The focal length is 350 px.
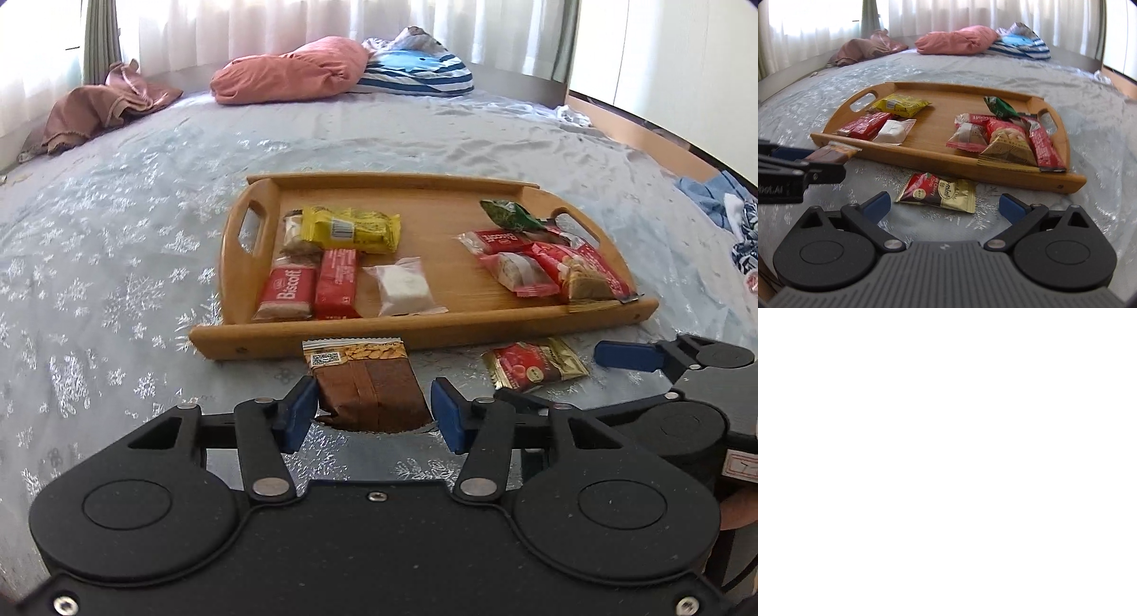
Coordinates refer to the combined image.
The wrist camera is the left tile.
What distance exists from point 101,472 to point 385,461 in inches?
5.42

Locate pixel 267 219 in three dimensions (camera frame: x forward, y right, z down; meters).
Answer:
(0.314, -0.102, -0.074)

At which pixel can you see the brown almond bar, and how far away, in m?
(366, 387), 0.152 m

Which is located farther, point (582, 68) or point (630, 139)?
point (582, 68)

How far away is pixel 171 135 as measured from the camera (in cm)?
61.1

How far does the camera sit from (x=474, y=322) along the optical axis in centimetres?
21.7

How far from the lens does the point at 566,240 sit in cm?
31.5

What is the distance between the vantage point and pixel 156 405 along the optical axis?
170 mm

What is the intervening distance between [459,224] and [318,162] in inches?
9.51

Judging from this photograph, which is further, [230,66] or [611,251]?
[230,66]

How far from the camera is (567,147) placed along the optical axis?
74.3 centimetres

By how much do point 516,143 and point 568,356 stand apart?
62.8cm

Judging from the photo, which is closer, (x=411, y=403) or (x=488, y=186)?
(x=411, y=403)

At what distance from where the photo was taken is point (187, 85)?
4.127 feet

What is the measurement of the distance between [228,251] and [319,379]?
135 millimetres

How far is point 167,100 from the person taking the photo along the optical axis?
1.06m

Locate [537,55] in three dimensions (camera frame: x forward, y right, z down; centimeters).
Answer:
(134.4, 81.6, -123.2)

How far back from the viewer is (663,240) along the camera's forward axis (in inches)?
15.78
